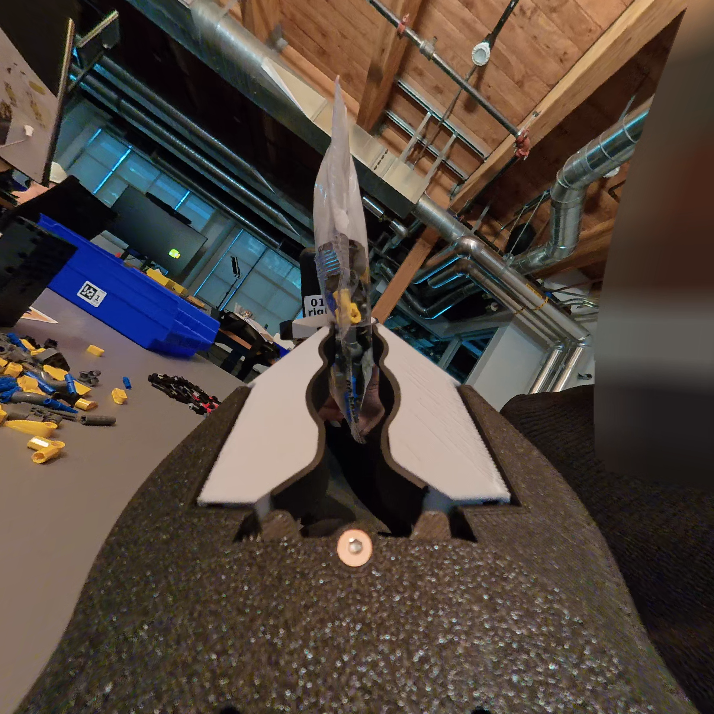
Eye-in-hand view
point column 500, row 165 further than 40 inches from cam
Yes.
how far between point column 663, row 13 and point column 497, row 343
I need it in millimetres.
2403 millimetres.
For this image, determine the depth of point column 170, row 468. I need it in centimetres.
6.9 centimetres.
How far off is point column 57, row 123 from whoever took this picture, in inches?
17.8 inches.
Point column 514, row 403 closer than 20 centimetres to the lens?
No.
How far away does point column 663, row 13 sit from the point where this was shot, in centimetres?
137.8 centimetres.
